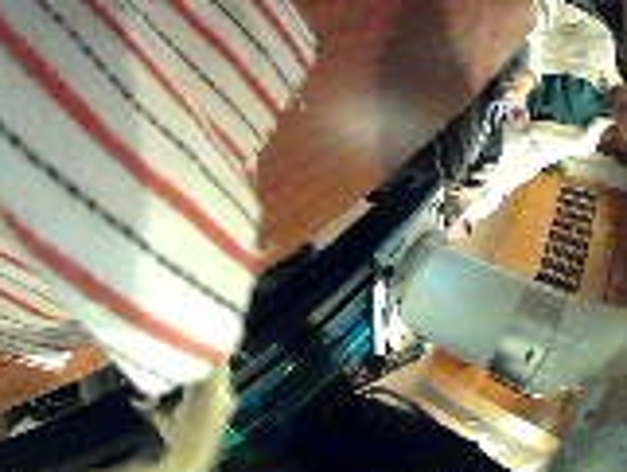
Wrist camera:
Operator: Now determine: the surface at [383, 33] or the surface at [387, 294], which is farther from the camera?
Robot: surface at [387, 294]
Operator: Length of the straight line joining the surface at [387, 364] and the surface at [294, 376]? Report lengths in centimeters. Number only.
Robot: 17.8
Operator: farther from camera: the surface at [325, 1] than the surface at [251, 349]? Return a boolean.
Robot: false
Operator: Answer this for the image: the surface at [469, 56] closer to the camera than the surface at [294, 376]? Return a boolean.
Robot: true
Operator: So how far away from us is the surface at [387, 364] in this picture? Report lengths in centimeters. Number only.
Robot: 39.3
